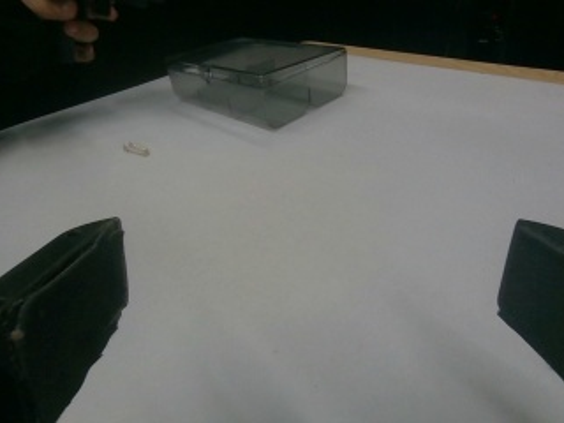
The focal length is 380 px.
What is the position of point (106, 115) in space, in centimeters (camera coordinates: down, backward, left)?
(-12.4, -48.5, 22.6)

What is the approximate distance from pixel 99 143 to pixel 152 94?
152mm

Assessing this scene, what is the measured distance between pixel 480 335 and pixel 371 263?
64 mm

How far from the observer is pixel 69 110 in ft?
1.733

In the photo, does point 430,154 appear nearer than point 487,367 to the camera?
No

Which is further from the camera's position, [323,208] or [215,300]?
[323,208]

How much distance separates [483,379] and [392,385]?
37mm

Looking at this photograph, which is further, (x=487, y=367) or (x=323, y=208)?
(x=323, y=208)

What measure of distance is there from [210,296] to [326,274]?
66 millimetres

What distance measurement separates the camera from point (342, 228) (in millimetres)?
245

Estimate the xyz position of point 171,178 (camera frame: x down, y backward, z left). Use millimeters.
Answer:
(-28, -327, 95)

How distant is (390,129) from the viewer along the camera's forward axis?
1.143 feet

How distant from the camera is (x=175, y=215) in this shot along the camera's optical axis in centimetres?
27.9

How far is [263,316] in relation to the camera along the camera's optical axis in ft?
0.640

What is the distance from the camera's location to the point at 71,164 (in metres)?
0.376

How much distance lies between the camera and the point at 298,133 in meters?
0.369

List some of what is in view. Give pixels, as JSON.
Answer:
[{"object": "box", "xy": [261, 71]}]

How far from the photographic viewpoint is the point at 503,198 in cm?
25.0
